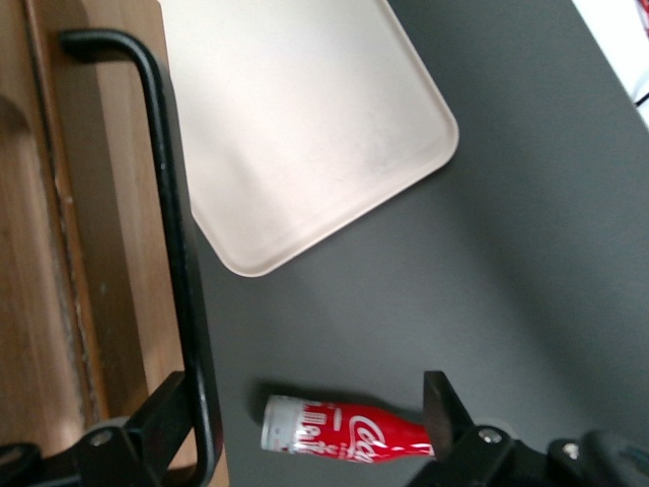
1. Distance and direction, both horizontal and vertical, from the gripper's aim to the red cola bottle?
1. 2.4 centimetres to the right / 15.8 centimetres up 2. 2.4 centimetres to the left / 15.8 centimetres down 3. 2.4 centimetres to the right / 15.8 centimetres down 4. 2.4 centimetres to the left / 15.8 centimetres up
3.
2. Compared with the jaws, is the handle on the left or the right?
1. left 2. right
1.
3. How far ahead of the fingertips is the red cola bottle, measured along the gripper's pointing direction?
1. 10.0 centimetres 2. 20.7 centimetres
2.
